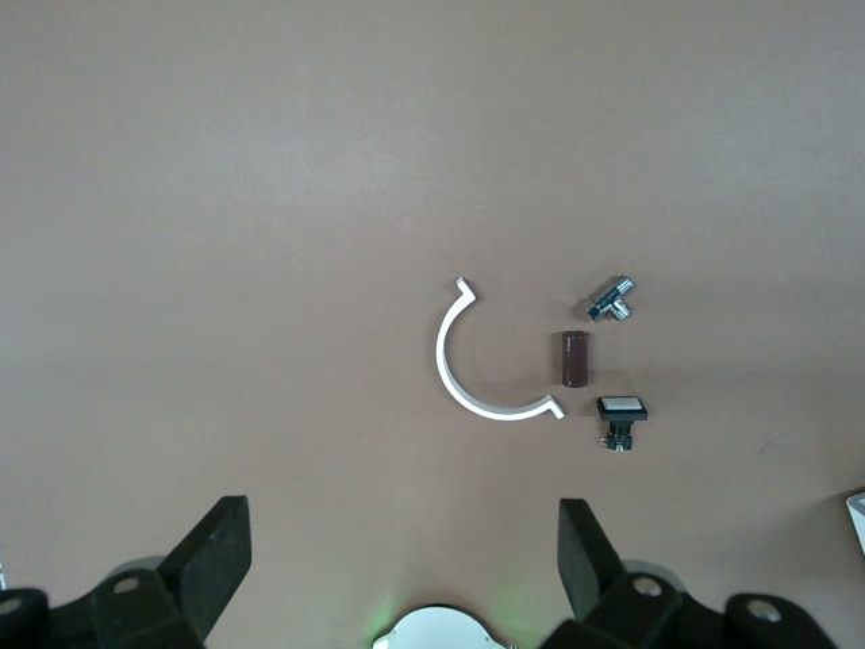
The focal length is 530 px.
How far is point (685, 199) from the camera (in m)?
0.568
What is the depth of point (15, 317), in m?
0.678
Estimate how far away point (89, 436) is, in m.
0.705
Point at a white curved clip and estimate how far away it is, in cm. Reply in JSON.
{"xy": [473, 404], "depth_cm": 62.2}
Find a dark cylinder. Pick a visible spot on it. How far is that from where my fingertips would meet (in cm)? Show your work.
Where the fingertips would meet: at (403, 528), depth ≈ 16.4 cm
Dark cylinder: at (575, 341), depth ≈ 58.9 cm
Ahead = object depth − fingertip depth = 58.9 − 16.4 = 42.5 cm
Right of the fingertips ≈ 16.6 cm
Down from the fingertips ≈ -5.0 cm
Total distance = √(ahead² + right² + down²) = √(42.5² + 16.6² + (-5.0)²) = 45.9 cm
